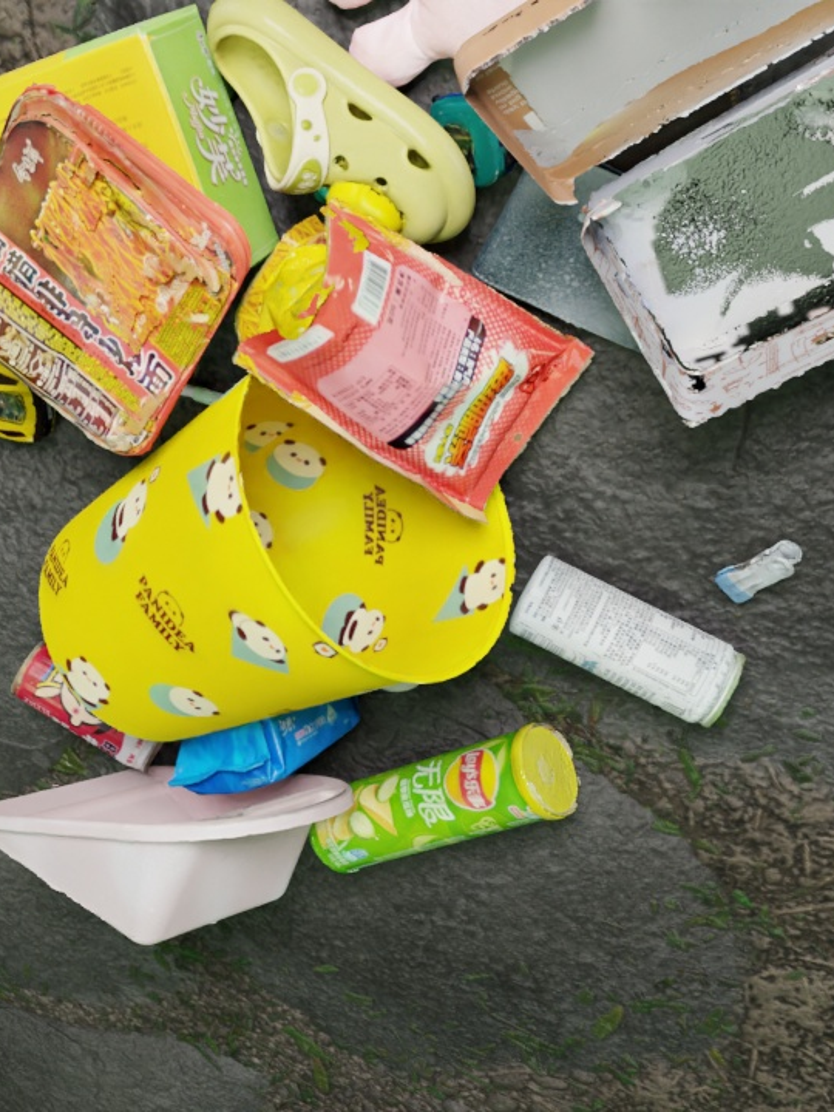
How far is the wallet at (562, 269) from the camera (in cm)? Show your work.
Opposite edges: (603, 167), (603, 338)
Real span across the view ≈ 9.9 cm
Span in the image = 338 − 167 = 171 px
Focal length ≈ 1420 px
Depth = focal length × real span ÷ span in the image = 1420 × 9.9 ÷ 171 = 82.2 cm
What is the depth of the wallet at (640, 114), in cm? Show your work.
Opposite edges: (546, 191), (743, 52)
Real span across the view ≈ 13.2 cm
Span in the image = √((743 − 546)² + (191 − 52)²) = 241 px
Depth = focal length × real span ÷ span in the image = 1420 × 13.2 ÷ 241 = 77.8 cm
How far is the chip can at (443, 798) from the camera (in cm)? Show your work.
Opposite edges: (310, 835), (575, 767)
Real span across the view ≈ 21.0 cm
Span in the image = √((575 − 310)² + (835 − 767)²) = 274 px
Depth = focal length × real span ÷ span in the image = 1420 × 21.0 ÷ 274 = 108.8 cm
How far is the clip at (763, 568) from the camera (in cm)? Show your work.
Opposite edges: (722, 591), (803, 552)
Real span across the view ≈ 5.7 cm
Span in the image = √((803 − 722)² + (591 − 552)²) = 90 px
Depth = focal length × real span ÷ span in the image = 1420 × 5.7 ÷ 90 = 89.9 cm
